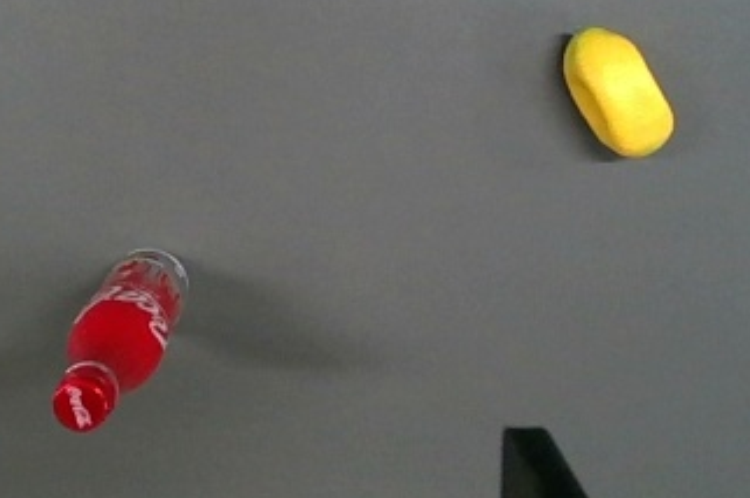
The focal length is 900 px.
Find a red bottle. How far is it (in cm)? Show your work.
Location: (119, 333)
Opposite edges: (82, 314), (155, 368)
Size in pixels = sqrt((155 - 82)**2 + (368 - 314)**2) = 91 px
Real size ~ 4.9 cm
Distance = focal length * real size / size in pixels = 900 * 4.9 / 91 = 48.5 cm
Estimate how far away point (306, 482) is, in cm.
62.7
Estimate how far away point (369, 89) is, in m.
0.587
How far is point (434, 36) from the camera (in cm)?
58.2
